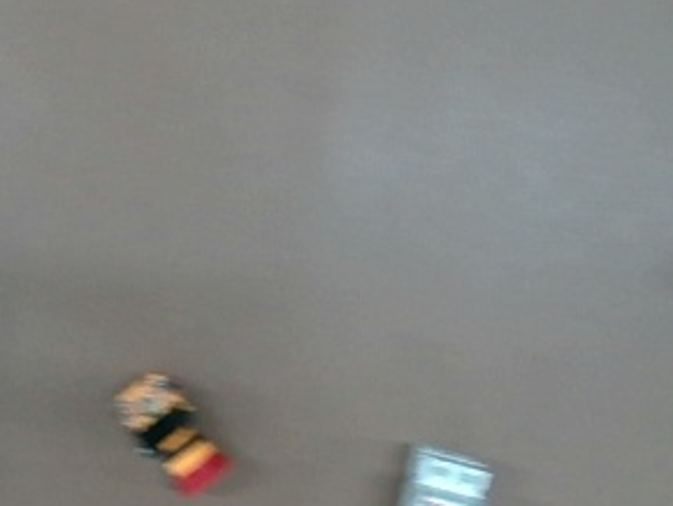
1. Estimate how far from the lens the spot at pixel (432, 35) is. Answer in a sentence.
From the viewpoint of this photo, the spot at pixel (432, 35) is 577 millimetres away.
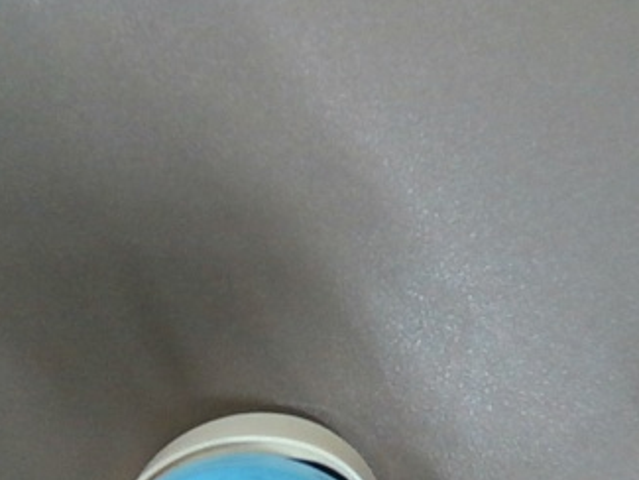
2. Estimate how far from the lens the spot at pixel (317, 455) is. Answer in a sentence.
From the viewpoint of this photo, the spot at pixel (317, 455) is 140 millimetres away.
